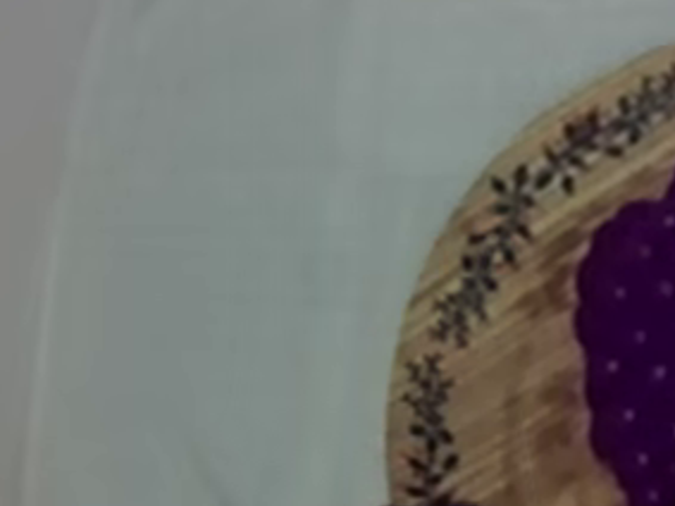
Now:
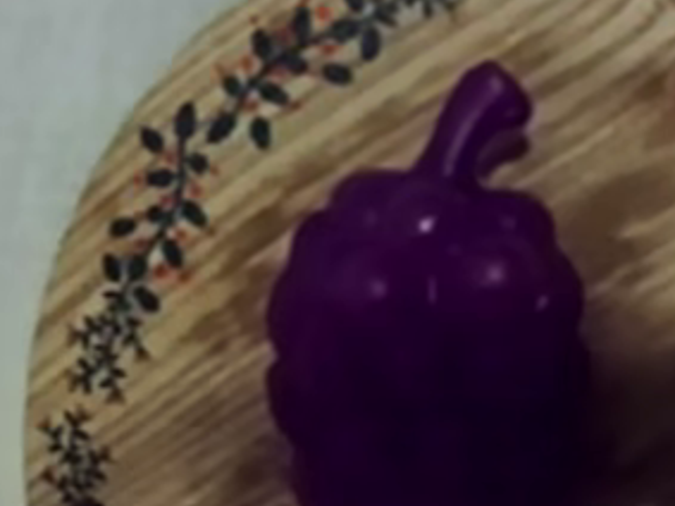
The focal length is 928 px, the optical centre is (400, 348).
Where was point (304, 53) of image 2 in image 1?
[595, 138]
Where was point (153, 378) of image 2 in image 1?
[489, 332]
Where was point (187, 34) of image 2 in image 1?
[516, 125]
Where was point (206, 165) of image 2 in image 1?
[532, 202]
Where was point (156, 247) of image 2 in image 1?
[497, 250]
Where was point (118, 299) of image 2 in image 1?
[470, 282]
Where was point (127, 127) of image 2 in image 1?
[483, 177]
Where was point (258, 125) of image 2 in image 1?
[566, 179]
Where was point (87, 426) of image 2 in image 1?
[439, 364]
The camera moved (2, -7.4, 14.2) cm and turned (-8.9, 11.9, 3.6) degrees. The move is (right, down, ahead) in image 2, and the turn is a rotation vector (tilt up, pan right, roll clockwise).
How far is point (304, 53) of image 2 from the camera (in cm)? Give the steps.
Match in image 1: (595, 138)
Lens distortion: too large to triangulate
Depth ≈ 21.6 cm
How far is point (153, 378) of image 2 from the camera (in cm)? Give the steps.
Match in image 1: (489, 332)
Lens distortion: small
With the camera's turn undone = (489, 332) rotated by (8.9, -11.9, -3.6) degrees = (289, 186)
Disparity in y = 186 − 378 = -192 px
Pixels from centre = 186 − 348 = -162 px
Depth = (focal length × move down − pixels from centre × move ahead) / disparity = (928 × (-7.4) − (-162) × 14.2) / (-192) = (-6867.2 − (-2300.4)) / (-192) = -4566.8 / (-192) = 23.8 cm
